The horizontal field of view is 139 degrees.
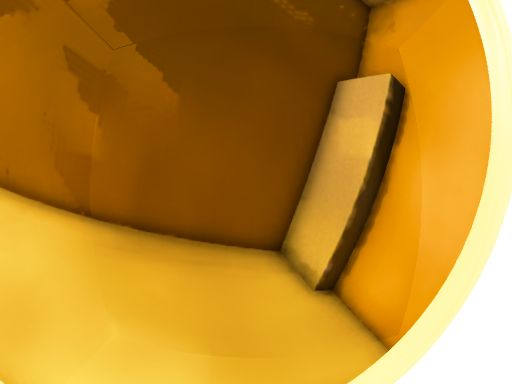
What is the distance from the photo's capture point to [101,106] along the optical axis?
0.185 metres

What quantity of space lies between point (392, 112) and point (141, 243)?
32.9 cm

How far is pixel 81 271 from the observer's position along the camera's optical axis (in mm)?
132

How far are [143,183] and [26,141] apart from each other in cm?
19.1

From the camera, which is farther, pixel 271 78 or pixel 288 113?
pixel 288 113

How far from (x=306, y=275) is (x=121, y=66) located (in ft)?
1.128

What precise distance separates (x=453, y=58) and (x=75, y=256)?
0.448 m

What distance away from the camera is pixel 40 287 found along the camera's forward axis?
8.9cm

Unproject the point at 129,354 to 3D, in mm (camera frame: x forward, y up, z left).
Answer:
(88, -103, 80)

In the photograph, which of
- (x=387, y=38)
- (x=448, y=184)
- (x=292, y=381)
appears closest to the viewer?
(x=292, y=381)

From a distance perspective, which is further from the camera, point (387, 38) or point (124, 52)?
point (387, 38)

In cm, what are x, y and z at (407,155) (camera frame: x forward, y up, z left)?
(19.0, 4.0, -16.8)

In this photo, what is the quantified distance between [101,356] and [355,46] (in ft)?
1.530

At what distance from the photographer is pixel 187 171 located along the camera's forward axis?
0.243m

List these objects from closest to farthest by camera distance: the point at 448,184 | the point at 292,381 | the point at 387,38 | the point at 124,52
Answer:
1. the point at 292,381
2. the point at 448,184
3. the point at 124,52
4. the point at 387,38

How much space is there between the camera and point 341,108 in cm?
25.8

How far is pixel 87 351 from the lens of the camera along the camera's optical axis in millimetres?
73

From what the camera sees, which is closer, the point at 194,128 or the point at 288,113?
the point at 194,128

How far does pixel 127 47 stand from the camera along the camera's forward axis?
0.173 meters

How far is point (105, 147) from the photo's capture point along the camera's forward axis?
0.658ft

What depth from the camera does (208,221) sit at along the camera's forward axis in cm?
27.1

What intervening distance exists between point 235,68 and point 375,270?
28.6 cm

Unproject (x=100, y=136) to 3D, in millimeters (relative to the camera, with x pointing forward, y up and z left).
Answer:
(195, 65, 182)
